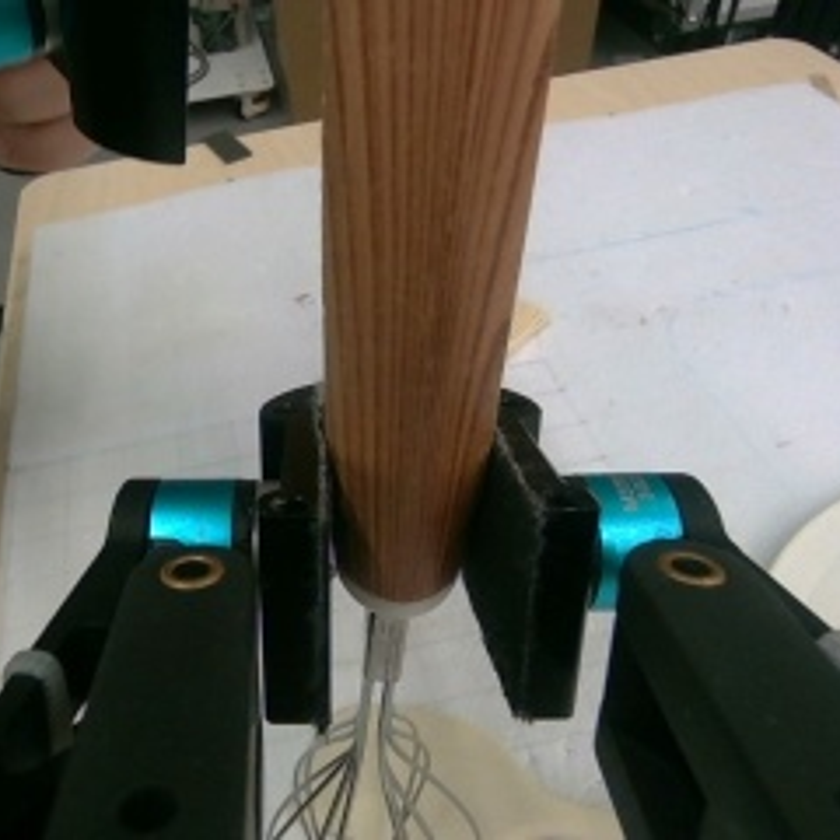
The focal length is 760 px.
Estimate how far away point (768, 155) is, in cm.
43.9
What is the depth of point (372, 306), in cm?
7.9
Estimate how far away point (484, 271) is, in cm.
7.6
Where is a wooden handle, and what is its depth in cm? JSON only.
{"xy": [435, 61], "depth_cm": 6.5}
